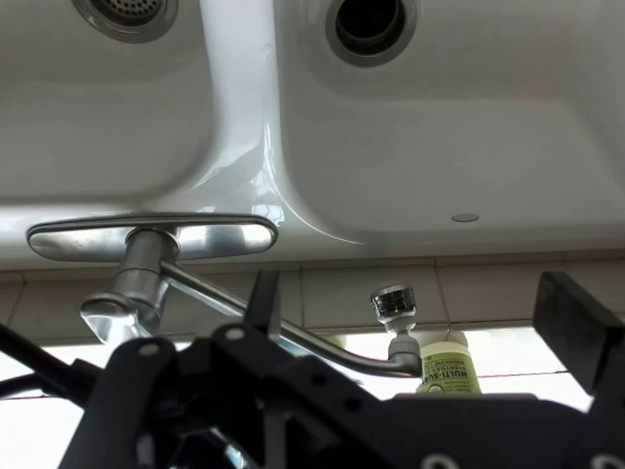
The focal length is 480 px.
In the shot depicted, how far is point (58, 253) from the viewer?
49.8cm

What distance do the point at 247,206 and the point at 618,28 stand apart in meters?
0.479

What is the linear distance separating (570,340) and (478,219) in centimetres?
40.9

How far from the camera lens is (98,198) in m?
0.457

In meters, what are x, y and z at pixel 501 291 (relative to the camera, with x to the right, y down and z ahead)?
(0.210, 0.063, 0.528)

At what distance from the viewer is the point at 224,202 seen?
1.539 feet

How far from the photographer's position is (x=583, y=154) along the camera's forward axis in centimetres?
59.5

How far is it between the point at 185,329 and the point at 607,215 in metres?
0.477

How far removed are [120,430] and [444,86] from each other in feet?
2.185

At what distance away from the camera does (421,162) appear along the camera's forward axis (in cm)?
58.5

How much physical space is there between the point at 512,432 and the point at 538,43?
66.8cm

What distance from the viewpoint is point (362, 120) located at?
0.634 m

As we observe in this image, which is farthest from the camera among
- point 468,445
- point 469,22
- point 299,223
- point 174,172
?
point 469,22

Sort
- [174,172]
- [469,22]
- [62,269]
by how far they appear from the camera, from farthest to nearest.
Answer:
[469,22], [62,269], [174,172]

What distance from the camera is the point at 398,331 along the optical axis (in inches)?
14.56

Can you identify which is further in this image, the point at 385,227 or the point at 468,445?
the point at 385,227

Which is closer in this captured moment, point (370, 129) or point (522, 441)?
point (522, 441)

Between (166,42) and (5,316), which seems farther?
(166,42)

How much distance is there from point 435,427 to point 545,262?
20.78 inches

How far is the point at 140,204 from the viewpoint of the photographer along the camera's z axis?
1.521ft

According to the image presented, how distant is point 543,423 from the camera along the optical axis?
0.290 ft

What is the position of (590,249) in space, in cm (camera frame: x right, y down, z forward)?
(32.3, 1.7, 55.3)

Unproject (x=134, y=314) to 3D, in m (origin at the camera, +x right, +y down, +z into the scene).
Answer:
(-0.153, 0.069, 0.413)
